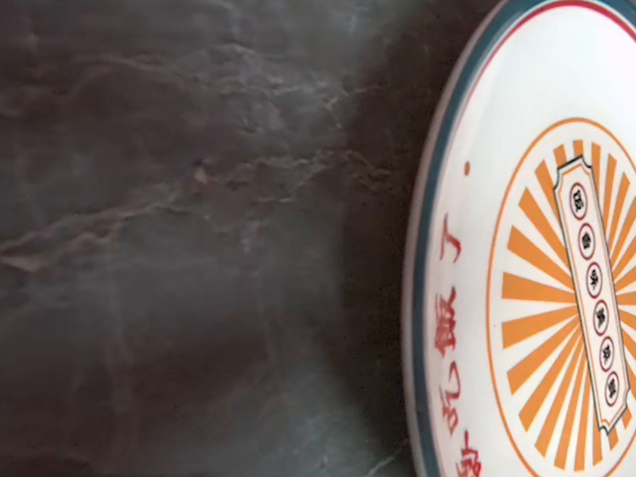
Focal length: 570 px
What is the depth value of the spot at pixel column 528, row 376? Its depth is about 15.0 centimetres.
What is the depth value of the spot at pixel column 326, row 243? Its depth is about 12.1 centimetres.
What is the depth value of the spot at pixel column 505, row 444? Its depth is about 14.2 centimetres.
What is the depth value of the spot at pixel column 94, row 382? Its depth is about 9.7 centimetres.
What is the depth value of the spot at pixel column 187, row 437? Its depth is about 10.4 centimetres.
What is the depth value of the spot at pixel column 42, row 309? Its depth is about 9.4 centimetres.
